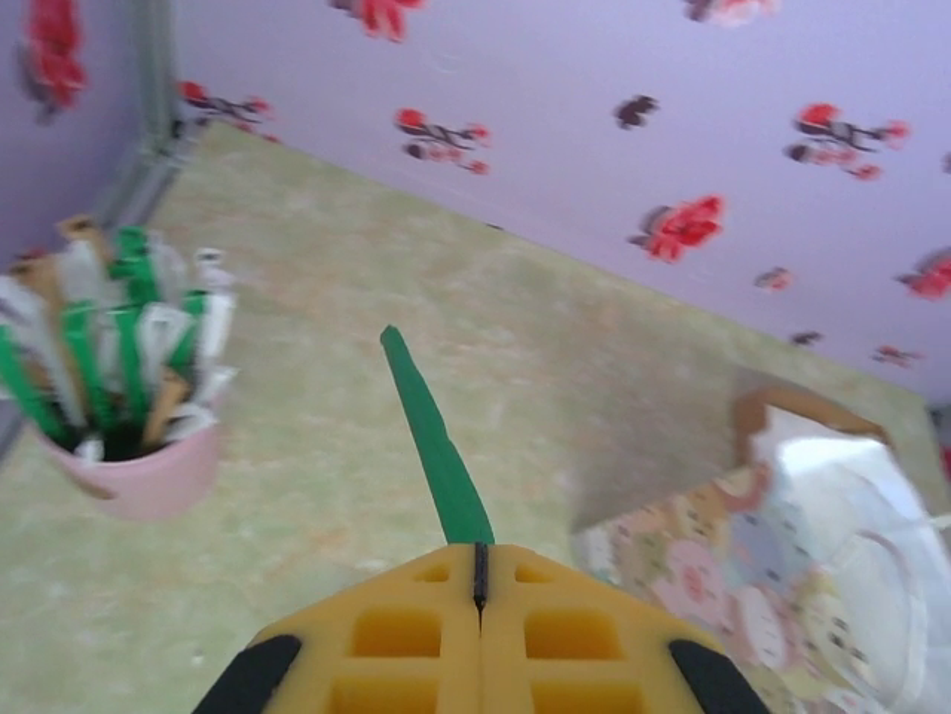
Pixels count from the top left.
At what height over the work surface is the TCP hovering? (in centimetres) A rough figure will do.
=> 44 cm
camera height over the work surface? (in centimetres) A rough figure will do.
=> 53 cm
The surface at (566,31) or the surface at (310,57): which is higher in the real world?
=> the surface at (566,31)
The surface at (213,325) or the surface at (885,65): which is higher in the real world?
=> the surface at (885,65)
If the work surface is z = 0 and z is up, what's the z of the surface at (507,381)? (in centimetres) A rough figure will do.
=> 0 cm
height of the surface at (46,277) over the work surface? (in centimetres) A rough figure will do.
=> 23 cm
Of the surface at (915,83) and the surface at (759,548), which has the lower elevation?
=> the surface at (759,548)
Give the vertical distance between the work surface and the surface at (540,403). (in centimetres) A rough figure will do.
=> 0 cm
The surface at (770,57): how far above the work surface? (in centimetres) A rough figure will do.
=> 32 cm
